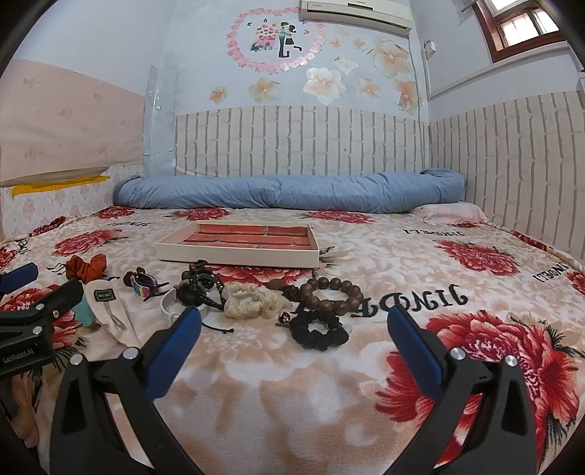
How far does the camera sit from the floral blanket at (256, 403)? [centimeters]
Its depth is about 13.7 cm.
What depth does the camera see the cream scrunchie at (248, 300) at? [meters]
About 0.270 m from the camera.
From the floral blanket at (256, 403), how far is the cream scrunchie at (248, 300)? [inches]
Around 5.7 in, point to point.
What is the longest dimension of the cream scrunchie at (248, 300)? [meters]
Somewhere around 0.078 m.
